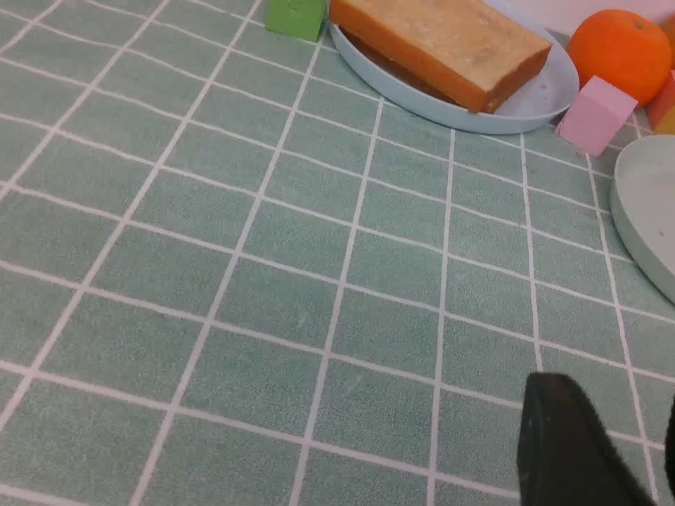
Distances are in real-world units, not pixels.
The estimated distance from the point at (407, 482) to the point at (139, 478) is 9.4 centimetres.
The camera sees the point at (220, 284) at a depth of 27.8 centimetres.
The distance from the camera to the point at (139, 478) is 21.3 centimetres.
The camera sees the point at (659, 70) at a depth of 44.5 centimetres.
The point at (283, 74) and the point at (342, 435) differ in depth, and the closer of them is the point at (342, 435).
Relative to the camera, the point at (74, 83) sits at a depth of 34.1 centimetres.
In camera coordinates, the point at (407, 482) has a depth of 23.6 centimetres.
Straight-line distance, the point at (74, 83) to the point at (220, 284): 14.6 centimetres.
